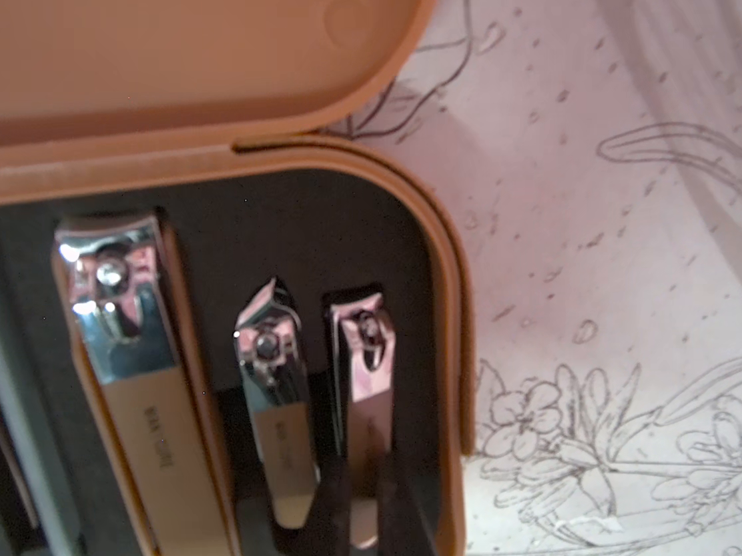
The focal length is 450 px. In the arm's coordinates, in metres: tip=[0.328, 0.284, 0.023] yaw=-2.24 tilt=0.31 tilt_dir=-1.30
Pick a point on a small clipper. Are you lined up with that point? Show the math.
Small clipper: pixel (268, 343)
Going straight down, the gripper lands at: (356, 440)
Offset right in the image ≈ -0.019 m
Offset up in the image ≈ 0.032 m
Image right, in the arm's axes = (cos(yaw), sin(yaw)) = (cos(-2.24), sin(-2.24)) = (-0.620, -0.784)
Image up, in the arm's axes = (-sin(yaw), cos(yaw)) = (0.784, -0.620)
Move = offset right × image right + offset up × image up = -0.019 × (-0.620, -0.784) + 0.032 × (0.784, -0.620) = (0.037, -0.005) m
Target = tip + move = (0.328, 0.284) + (0.037, -0.005) = (0.365, 0.279) m
Distance to move = √(0.037² + (-0.005)²) = 0.037 m
Lined up (within 0.02 m)? 0.037 ≥ 0.02, so no
